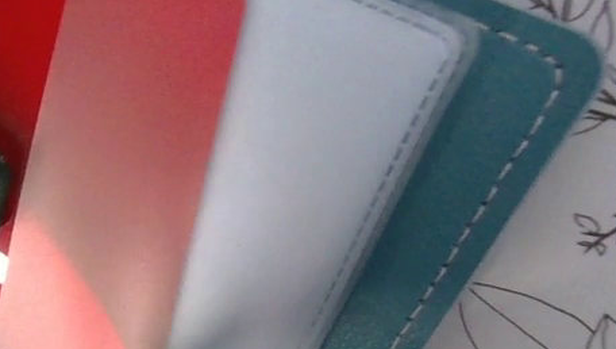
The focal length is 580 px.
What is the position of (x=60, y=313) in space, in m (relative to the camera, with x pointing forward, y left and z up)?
(0.089, 0.041, -0.023)

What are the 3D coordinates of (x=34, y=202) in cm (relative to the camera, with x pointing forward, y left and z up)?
(8.3, 4.1, -0.4)

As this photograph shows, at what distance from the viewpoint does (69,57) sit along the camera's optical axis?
0.08 meters

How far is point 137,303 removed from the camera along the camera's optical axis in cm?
9.1

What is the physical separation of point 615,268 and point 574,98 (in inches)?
0.85

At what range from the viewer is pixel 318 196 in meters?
0.08

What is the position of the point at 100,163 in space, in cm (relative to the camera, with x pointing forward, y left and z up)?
(8.2, 3.0, 0.2)

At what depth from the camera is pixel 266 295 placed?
87 mm

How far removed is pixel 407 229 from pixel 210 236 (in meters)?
0.03

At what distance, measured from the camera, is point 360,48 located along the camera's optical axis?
0.08 metres

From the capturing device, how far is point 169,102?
8.0 cm

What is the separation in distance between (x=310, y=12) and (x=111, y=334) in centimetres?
5.9

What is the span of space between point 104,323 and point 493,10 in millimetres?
72

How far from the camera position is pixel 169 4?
0.08m

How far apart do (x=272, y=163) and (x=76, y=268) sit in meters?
0.04

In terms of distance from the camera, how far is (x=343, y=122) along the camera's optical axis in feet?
0.26

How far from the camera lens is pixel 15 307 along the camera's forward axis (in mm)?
88
